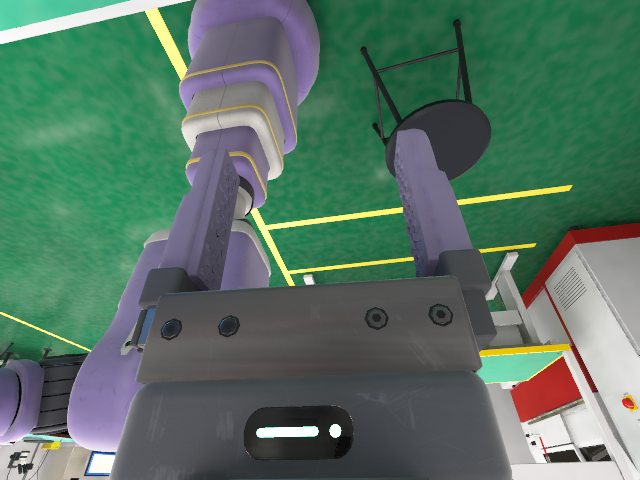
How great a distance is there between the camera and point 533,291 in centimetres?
254.6

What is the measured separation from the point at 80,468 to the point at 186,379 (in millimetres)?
7370

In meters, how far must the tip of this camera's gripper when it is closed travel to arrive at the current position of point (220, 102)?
0.707

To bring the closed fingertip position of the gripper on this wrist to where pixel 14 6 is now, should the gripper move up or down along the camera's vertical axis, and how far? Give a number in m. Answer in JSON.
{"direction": "up", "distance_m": 0.265}

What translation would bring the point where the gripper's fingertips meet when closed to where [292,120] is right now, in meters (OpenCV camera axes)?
(-0.073, -0.295, 0.756)

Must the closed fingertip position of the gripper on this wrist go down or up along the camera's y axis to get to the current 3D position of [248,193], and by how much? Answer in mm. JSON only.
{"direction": "up", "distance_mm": 65}

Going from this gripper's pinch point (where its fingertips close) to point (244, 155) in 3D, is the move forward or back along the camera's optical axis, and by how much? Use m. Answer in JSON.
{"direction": "forward", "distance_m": 0.529}

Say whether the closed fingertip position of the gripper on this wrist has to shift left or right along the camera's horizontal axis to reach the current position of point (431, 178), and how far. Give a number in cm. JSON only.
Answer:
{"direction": "right", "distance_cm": 3.8}

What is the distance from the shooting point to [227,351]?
66mm

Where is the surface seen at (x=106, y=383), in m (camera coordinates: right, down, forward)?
(-0.250, 0.168, 0.377)

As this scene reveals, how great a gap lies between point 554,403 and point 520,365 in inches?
25.69

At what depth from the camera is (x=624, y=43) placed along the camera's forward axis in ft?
3.940

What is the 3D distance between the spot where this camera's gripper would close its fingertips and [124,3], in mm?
462

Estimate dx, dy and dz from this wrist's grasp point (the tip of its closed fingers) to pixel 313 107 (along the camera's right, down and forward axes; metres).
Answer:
(-0.025, -0.536, 1.255)

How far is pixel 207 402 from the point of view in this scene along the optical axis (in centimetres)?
6.0

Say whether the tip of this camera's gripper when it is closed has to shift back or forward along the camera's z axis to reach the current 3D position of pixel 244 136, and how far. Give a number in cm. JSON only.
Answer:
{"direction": "forward", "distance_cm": 56.7}

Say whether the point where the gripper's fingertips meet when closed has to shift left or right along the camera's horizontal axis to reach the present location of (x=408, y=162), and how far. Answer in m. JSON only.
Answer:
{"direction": "right", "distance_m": 0.032}

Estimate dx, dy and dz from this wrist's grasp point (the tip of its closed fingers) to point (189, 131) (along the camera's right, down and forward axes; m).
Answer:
(-0.290, -0.211, 0.595)

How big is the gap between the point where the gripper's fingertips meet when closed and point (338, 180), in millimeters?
1624

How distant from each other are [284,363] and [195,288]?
1.75 inches
